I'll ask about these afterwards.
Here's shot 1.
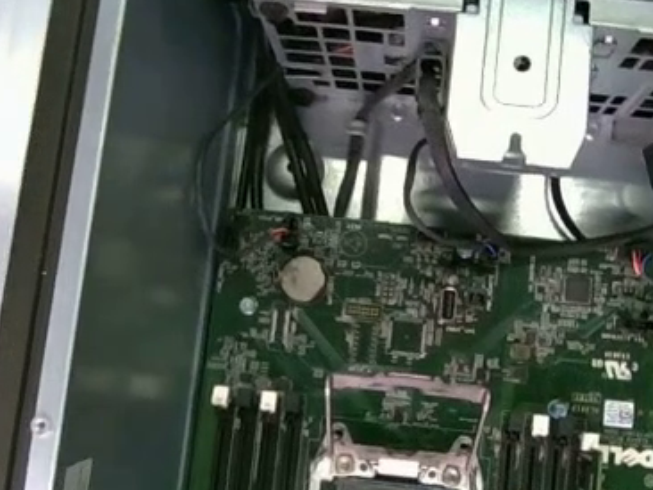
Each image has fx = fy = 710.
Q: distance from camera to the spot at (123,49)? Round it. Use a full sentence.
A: The distance between the lens and the spot at (123,49) is 19 centimeters.
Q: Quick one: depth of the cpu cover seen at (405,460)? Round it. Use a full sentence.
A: The camera is separated from the cpu cover seen at (405,460) by 30 centimeters.
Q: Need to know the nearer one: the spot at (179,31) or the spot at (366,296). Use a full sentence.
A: Comparing the spot at (179,31) with the spot at (366,296), the nearer to the camera is the spot at (179,31).
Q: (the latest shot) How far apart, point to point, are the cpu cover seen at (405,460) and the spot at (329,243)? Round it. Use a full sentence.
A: The straight-line distance between the cpu cover seen at (405,460) and the spot at (329,243) is 10 centimeters.
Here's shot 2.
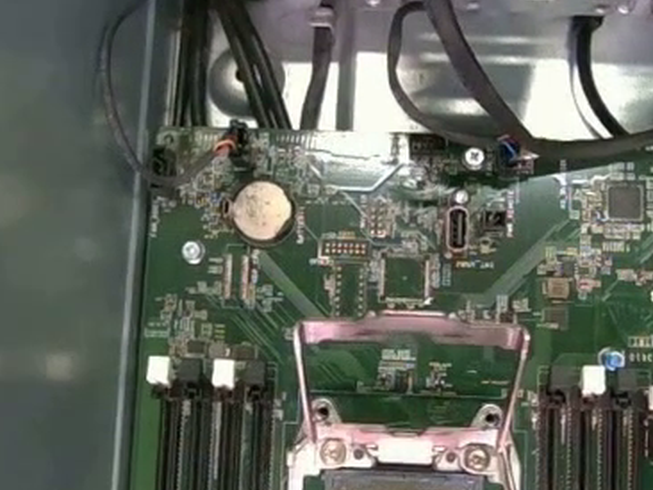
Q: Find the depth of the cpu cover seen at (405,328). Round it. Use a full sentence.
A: The distance between the lens and the cpu cover seen at (405,328) is 23 centimeters.
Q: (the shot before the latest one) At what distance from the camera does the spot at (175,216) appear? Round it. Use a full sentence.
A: Seen from the camera, the spot at (175,216) lies at a depth of 27 centimeters.
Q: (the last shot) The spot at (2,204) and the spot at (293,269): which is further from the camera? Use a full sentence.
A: Of the spot at (2,204) and the spot at (293,269), the one farther from the camera is the spot at (293,269).
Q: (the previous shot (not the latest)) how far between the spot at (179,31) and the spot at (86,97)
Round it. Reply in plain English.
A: Straight-line distance, the spot at (179,31) to the spot at (86,97): 7 centimeters.
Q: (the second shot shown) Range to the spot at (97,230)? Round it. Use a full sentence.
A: The spot at (97,230) sits 21 centimeters from the camera.
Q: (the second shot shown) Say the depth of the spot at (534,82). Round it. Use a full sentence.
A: Relative to the camera, the spot at (534,82) sits at a depth of 26 centimeters.
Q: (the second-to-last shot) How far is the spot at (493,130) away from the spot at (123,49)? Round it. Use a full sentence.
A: As the crow flies, the spot at (493,130) to the spot at (123,49) is 12 centimeters.
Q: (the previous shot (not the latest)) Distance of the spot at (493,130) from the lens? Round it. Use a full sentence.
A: From the lens, the spot at (493,130) is about 24 centimeters away.
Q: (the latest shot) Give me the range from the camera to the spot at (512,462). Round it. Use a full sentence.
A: In camera coordinates, the spot at (512,462) has a depth of 22 centimeters.
